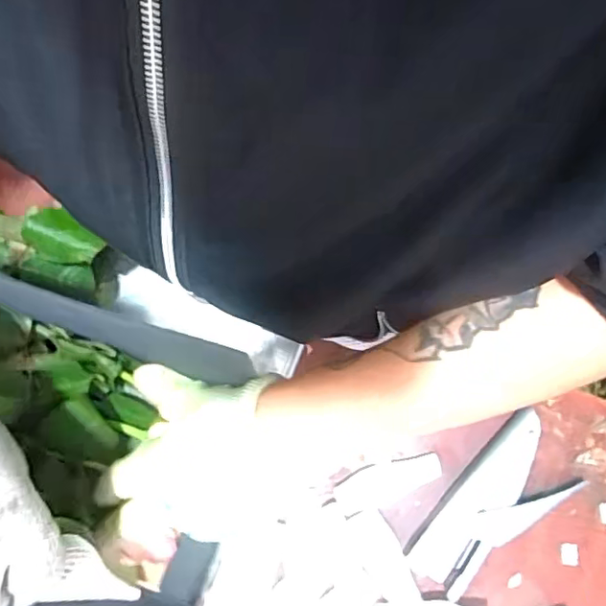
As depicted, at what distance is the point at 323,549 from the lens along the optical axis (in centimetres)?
44.5

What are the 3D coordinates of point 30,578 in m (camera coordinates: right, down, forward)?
(-0.124, 0.125, 0.272)

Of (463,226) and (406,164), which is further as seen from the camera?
(463,226)

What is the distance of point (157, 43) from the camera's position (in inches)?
6.43

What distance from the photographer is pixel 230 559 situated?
0.45 meters

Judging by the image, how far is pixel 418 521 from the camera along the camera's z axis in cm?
44.8

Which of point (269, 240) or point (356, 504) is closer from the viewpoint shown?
point (269, 240)

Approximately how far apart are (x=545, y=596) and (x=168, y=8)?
0.48 meters

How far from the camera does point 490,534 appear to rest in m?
0.43

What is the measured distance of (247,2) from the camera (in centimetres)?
14.3

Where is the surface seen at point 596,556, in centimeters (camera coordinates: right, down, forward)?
(24.0, 20.4, 44.6)

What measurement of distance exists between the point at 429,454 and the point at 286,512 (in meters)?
0.12

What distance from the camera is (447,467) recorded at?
45.5cm

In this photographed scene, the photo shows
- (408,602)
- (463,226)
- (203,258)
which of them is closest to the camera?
(463,226)

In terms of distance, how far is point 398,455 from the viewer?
0.46 m

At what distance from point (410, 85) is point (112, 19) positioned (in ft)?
0.30

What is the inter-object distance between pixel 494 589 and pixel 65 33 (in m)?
0.47

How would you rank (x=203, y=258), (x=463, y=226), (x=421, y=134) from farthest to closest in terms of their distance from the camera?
1. (x=203, y=258)
2. (x=463, y=226)
3. (x=421, y=134)

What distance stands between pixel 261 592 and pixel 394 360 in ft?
0.85

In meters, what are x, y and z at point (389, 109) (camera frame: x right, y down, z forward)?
(0.027, -0.060, 0.164)

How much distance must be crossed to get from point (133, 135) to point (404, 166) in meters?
0.10

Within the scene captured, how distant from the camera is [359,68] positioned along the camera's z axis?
15.2cm

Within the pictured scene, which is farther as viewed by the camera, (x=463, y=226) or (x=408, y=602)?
(x=408, y=602)
